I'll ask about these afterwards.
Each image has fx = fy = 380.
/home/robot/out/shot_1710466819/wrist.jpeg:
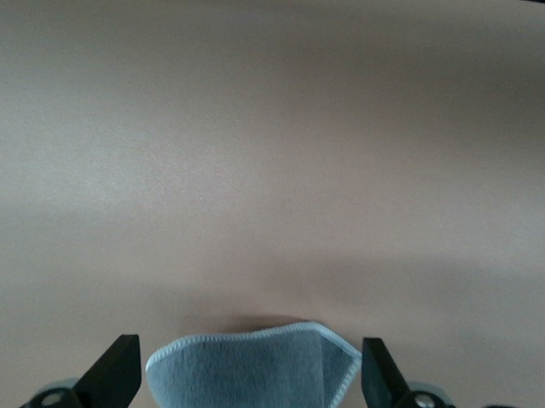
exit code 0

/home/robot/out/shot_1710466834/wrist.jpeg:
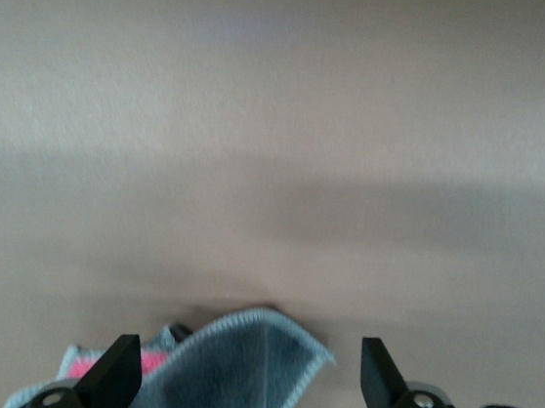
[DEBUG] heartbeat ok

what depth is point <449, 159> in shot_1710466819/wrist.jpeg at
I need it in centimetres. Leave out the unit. 26.6
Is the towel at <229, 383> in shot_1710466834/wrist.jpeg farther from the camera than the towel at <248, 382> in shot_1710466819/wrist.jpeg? No.
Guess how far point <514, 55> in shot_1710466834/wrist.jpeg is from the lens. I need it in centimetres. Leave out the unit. 17.3
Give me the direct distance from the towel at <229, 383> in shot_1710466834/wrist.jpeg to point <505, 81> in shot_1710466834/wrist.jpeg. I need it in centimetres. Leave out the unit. 19.2
